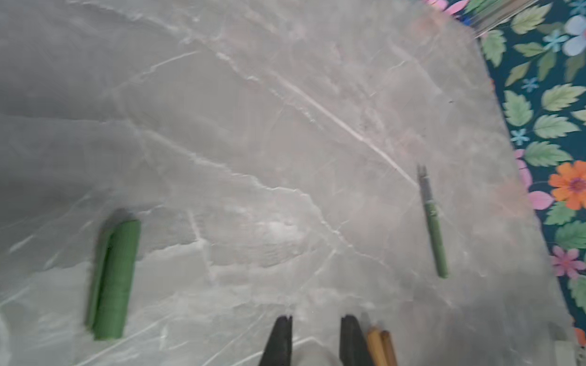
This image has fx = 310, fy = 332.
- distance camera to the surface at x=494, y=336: 392 millimeters
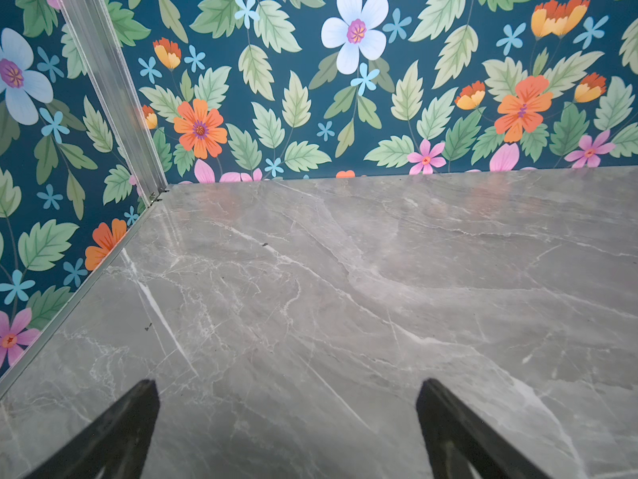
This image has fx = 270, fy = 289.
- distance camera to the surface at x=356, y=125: 435 millimeters
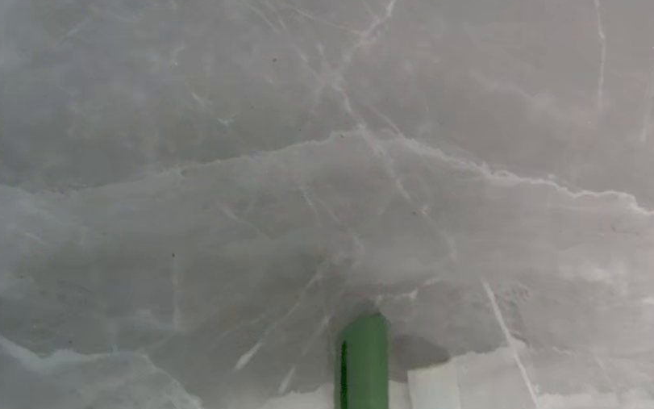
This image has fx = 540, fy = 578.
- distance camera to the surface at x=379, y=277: 182 millimeters
